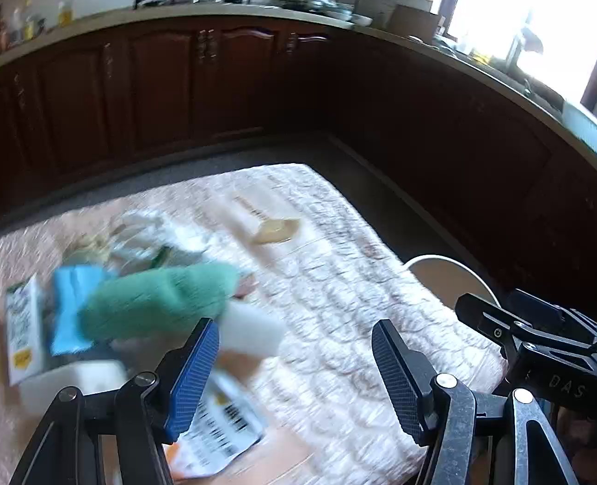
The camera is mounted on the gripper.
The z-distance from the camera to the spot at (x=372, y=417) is 19.8 centimetres.
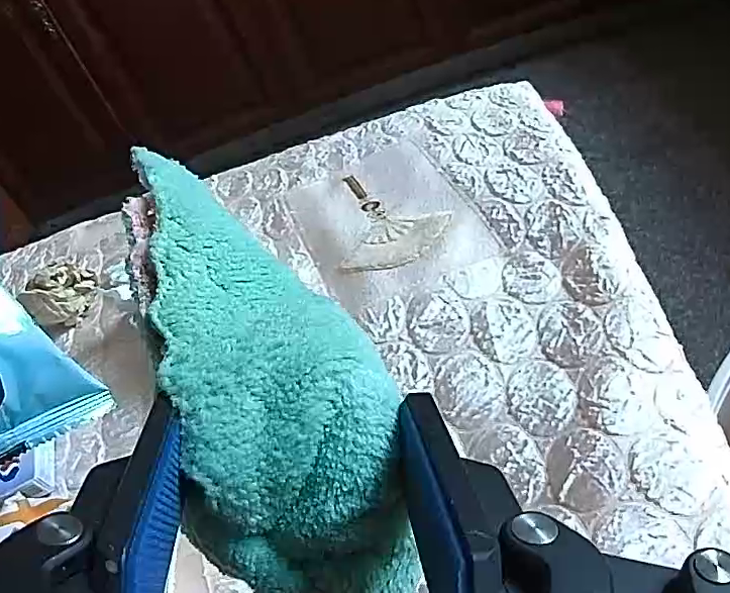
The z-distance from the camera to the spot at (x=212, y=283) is 13.9 centimetres.
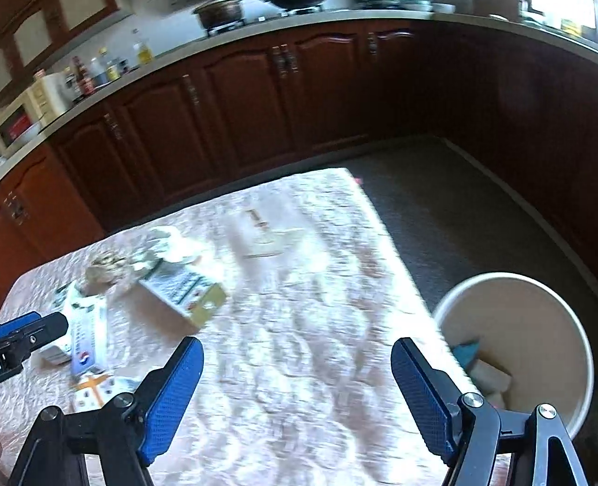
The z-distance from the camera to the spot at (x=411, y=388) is 8.7 centimetres.
